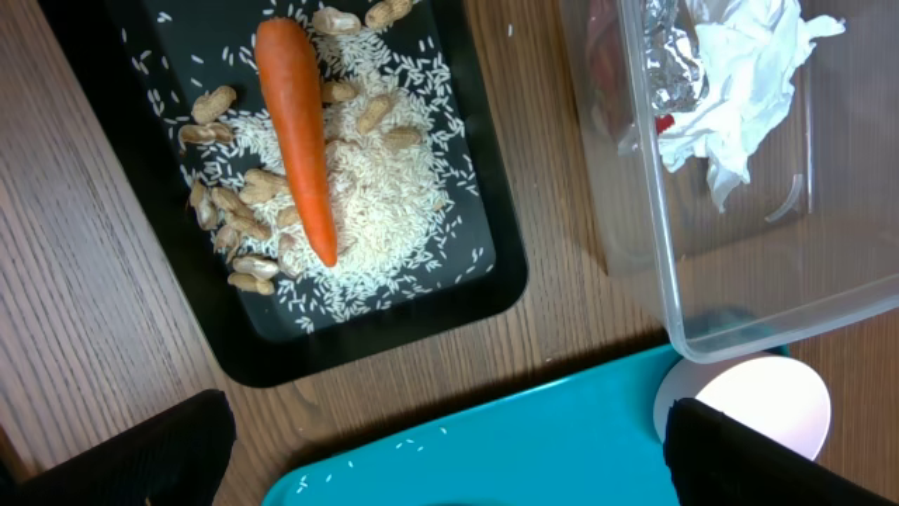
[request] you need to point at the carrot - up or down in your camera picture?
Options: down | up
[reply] up
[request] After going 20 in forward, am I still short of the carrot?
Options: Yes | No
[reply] No
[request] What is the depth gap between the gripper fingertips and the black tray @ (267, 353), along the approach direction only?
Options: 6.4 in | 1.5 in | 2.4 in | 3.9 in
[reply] 6.4 in
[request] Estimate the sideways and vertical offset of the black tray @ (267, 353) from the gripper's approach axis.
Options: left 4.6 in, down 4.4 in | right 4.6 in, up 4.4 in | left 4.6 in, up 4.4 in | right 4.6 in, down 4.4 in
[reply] left 4.6 in, down 4.4 in
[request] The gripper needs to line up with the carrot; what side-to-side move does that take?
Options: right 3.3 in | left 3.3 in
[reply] left 3.3 in
